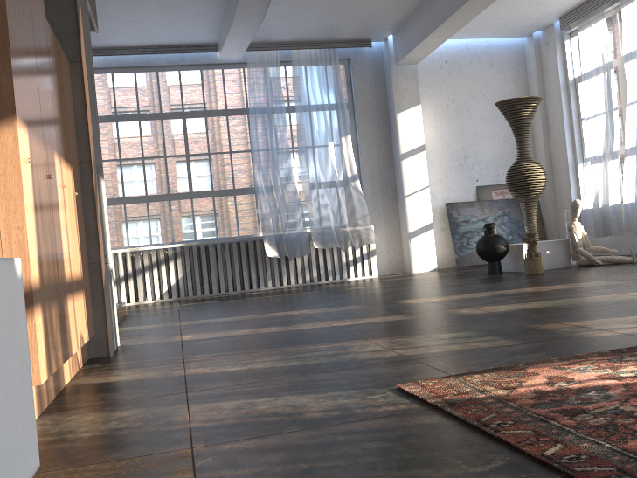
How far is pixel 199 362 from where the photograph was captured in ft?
15.2

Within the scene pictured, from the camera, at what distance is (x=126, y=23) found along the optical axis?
36.0 feet

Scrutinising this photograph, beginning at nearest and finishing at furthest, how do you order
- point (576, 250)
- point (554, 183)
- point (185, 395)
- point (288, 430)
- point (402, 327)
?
1. point (288, 430)
2. point (185, 395)
3. point (402, 327)
4. point (576, 250)
5. point (554, 183)

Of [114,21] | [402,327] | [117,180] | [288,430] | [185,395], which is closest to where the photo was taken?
[288,430]

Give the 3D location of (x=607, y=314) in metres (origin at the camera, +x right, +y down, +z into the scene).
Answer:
(1.82, 0.47, 4.76)

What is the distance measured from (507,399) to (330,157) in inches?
403

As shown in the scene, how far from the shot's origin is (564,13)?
1223 cm

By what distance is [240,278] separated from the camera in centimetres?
1239

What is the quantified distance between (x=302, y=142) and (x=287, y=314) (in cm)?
580

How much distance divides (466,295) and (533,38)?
7718 millimetres

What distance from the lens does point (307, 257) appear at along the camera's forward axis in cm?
1256

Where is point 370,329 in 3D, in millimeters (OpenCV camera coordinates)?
(367, 626, 5381)

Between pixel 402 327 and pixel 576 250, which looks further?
pixel 576 250

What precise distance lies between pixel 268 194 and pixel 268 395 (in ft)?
30.9

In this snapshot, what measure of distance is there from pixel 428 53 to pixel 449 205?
268 cm

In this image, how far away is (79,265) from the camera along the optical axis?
493 cm

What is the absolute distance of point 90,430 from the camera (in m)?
3.03

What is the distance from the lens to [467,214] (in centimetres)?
1328

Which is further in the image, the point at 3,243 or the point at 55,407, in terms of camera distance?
the point at 55,407

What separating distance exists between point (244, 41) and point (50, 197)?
755cm

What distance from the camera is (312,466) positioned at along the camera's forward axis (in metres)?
2.18

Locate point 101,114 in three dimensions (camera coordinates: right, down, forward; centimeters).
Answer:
(-337, -195, 1237)
